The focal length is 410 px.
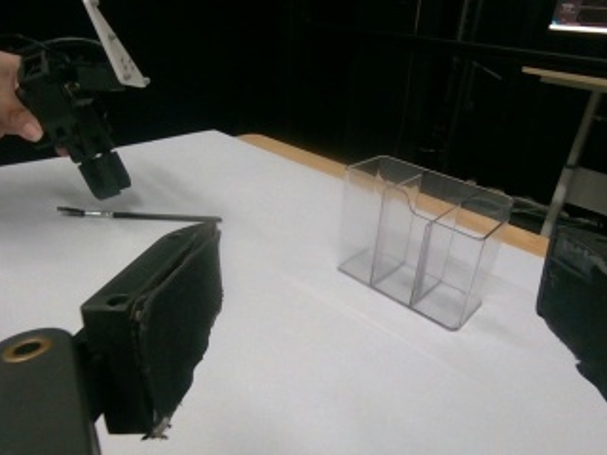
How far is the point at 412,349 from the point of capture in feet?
0.990

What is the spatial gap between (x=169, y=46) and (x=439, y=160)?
1.117m

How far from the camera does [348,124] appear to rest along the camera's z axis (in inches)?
65.76

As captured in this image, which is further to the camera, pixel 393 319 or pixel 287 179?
pixel 287 179

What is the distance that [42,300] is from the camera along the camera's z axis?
1.114ft

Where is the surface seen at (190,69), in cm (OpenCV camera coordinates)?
(-29.4, -41.8, 111.2)

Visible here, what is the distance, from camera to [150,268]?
75 millimetres

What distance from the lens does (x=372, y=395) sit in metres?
0.265

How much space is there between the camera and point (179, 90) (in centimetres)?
111.0

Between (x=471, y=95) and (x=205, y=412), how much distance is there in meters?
1.563

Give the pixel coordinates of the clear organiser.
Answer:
(422, 236)

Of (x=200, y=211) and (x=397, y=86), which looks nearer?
(x=200, y=211)

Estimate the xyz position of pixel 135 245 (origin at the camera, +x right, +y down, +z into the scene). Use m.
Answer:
(-0.162, 0.018, 0.417)

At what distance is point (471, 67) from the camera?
1.466m

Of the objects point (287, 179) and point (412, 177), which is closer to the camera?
point (412, 177)

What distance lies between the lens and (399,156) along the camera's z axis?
1617 mm

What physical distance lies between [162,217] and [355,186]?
0.231m

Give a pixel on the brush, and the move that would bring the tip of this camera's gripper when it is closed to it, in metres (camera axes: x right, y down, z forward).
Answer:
[137,217], offset (-0.197, -0.018, 0.352)

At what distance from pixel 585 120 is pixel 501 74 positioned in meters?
0.390
